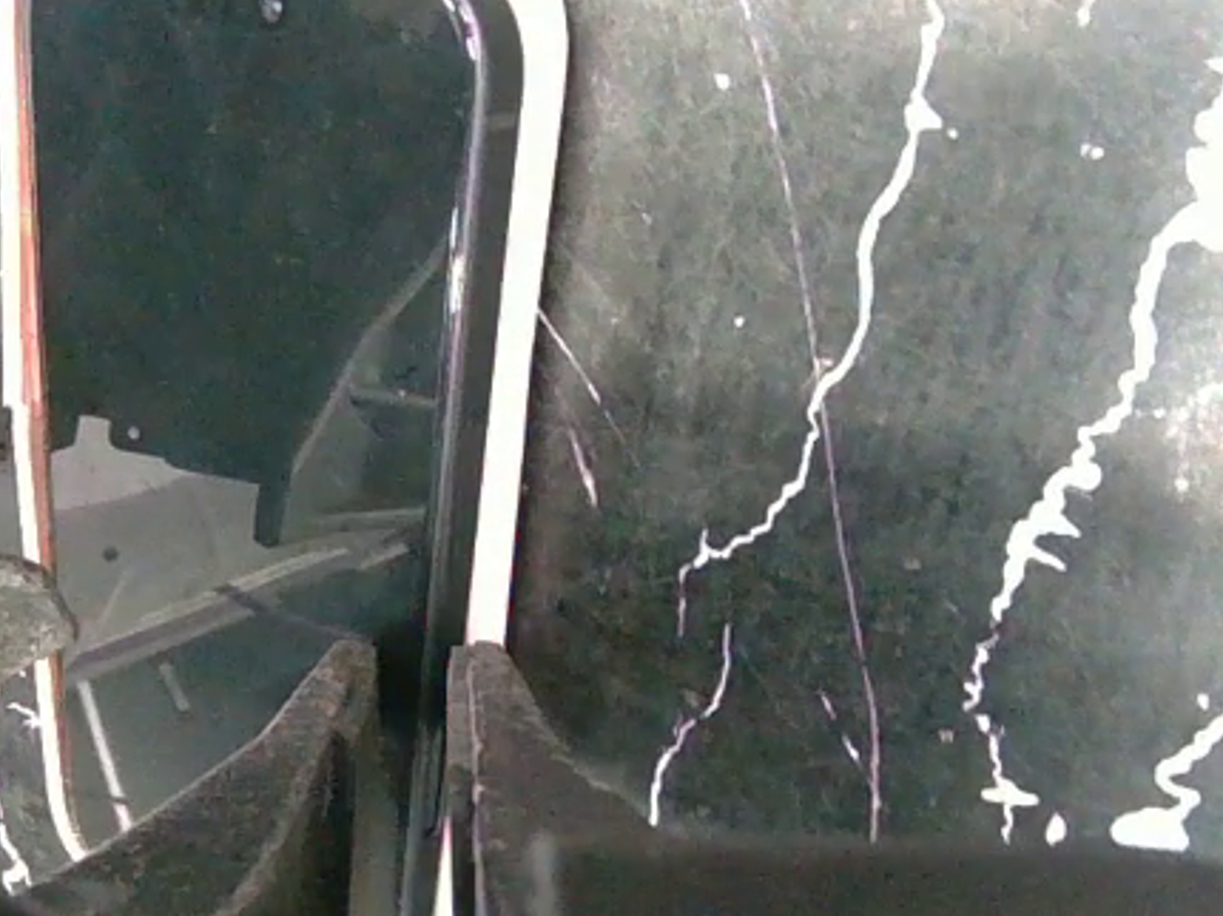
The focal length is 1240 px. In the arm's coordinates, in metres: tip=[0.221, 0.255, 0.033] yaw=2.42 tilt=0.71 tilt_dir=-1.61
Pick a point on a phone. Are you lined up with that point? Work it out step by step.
Phone: pixel (234, 194)
Where the gripper would land, going straight down: (486, 610)
Offset right in the image ≈ -0.026 m
Offset up in the image ≈ 0.054 m
Image right, in the arm's axes = (cos(yaw), sin(yaw)) = (cos(2.42), sin(2.42)) = (-0.751, 0.661)
Image up, in the arm's axes = (-sin(yaw), cos(yaw)) = (-0.661, -0.751)
Move = offset right * image right + offset up * image up = -0.026 * (-0.751, 0.661) + 0.054 * (-0.661, -0.751) = (-0.016, -0.058) m
Goal = tip + move = (0.221, 0.255) + (-0.016, -0.058) = (0.205, 0.197) m
Distance to move = sqrt((-0.016)^2 + (-0.058)^2) = 0.060 m
Lined up (within 0.02 m)? 0.060 >= 0.02, so no
